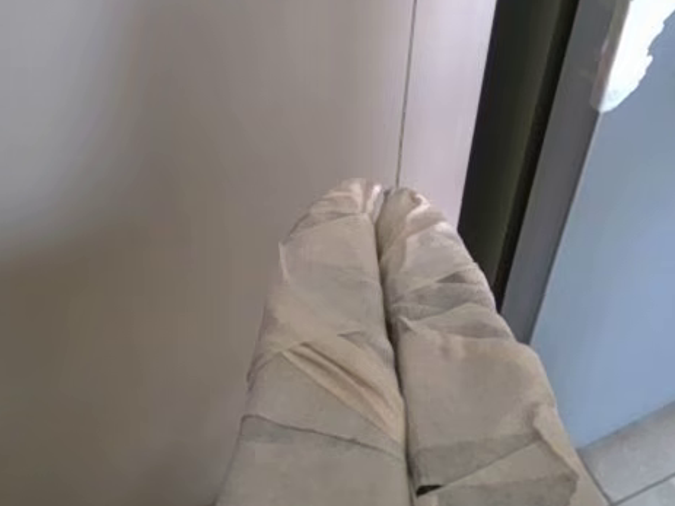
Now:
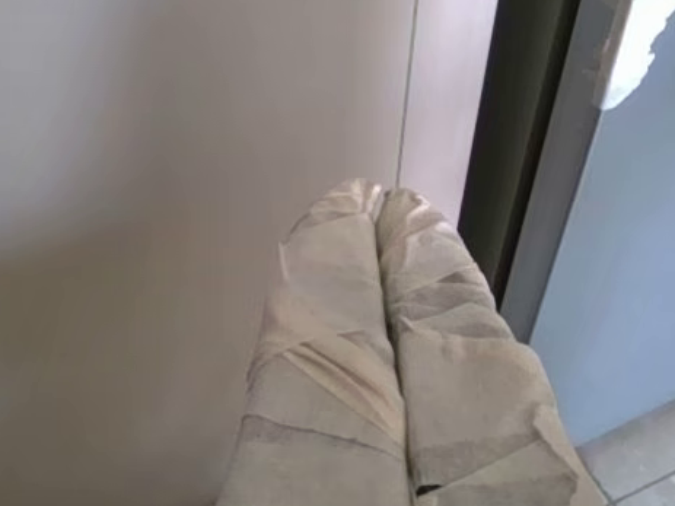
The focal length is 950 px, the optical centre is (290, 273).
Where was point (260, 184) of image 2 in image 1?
[259, 187]
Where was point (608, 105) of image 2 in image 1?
[606, 107]
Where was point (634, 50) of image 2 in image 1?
[632, 52]
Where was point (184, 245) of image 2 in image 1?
[184, 248]
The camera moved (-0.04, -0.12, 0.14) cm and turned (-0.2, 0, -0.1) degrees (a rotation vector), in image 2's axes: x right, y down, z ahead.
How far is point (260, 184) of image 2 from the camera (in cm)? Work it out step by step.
In image 1: (259, 187)
Lens distortion: small
With the camera's turn undone = (259, 187) rotated by (0.2, 0, 0.1) degrees = (259, 184)
Disparity in x = 259 − 260 = -1 px, too small to triangulate
Depth by eye ≈ 63.1 cm
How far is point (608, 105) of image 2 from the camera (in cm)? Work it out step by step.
In image 1: (606, 107)
Lens distortion: small
With the camera's turn undone = (606, 107) rotated by (0.2, 0, 0.1) degrees = (606, 104)
Disparity in x = 606 − 608 = -2 px, too small to triangulate
Depth by eye ≈ 62.4 cm
